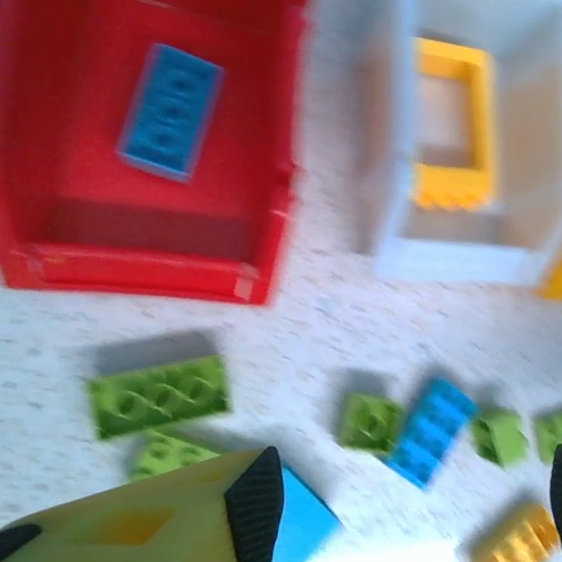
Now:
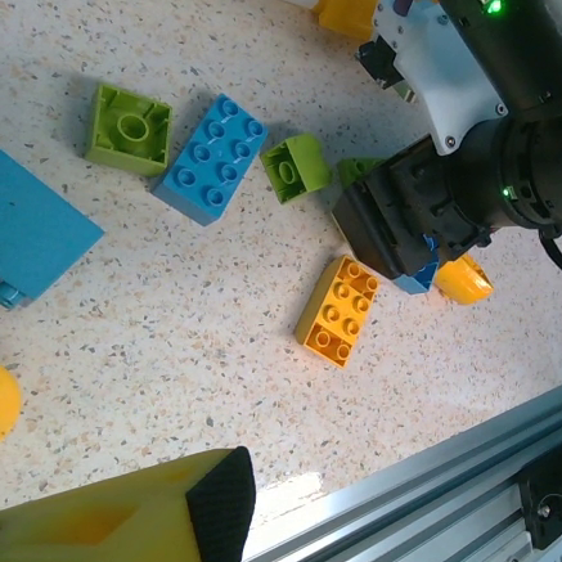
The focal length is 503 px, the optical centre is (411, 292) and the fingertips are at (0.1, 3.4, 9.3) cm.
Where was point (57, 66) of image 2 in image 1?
[326, 364]
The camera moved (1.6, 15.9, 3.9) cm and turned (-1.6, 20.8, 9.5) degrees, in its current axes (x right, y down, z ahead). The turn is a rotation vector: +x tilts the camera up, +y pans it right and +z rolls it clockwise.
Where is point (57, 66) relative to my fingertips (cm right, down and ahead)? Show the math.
Match in image 1: (326, 364)
Lens distortion: small
Without the rotation = (326, 364) rotated by (1.6, -20.8, -9.5) degrees = (133, 390)
Parallax in y = 390 - 66 = 324 px
Pixels from centre = 390 - 292 = 98 px
Depth = (focal length · move down - pixels from centre · move ahead) / parallax = (503 · 15.9 - 98 · 3.9) / 324 = (7997.7 - 382.2) / 324 = 7615.5 / 324 = 23.5 cm
Right of the camera ≈ -16.8 cm
Down from the camera ≈ -10.7 cm
Offset = (right, down, depth) - fingertips = (-16.8, -10.7, 23.5) - (0.1, 3.4, 9.3) = (-16.9, -14.1, 14.2) cm
Between the fingers? no
